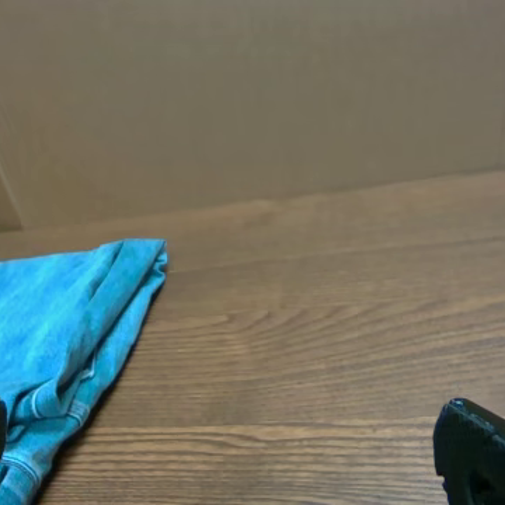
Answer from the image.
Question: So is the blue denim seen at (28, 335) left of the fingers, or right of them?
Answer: left

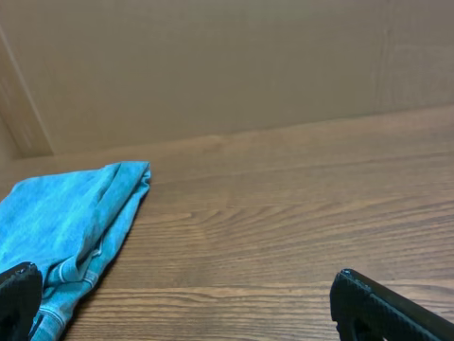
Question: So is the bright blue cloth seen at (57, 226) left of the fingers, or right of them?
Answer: left

